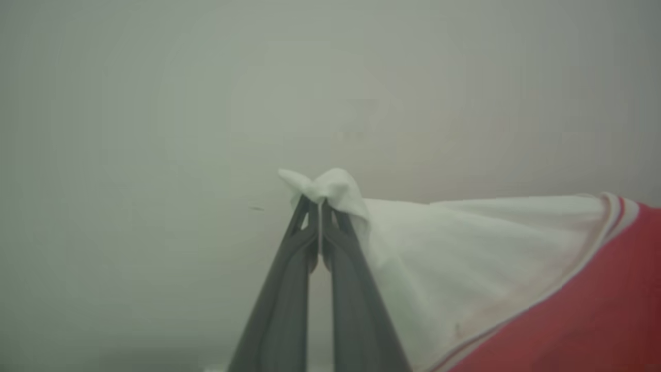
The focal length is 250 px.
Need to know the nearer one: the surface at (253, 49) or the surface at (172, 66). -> the surface at (253, 49)
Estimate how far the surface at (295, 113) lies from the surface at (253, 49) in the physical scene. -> 7.3 cm
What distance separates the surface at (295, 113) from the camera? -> 26.6 cm
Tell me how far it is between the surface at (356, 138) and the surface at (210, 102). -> 16.8 cm
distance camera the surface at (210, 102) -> 28.3 cm
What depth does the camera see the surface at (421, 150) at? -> 27.0 cm
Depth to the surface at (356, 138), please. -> 27.0 cm
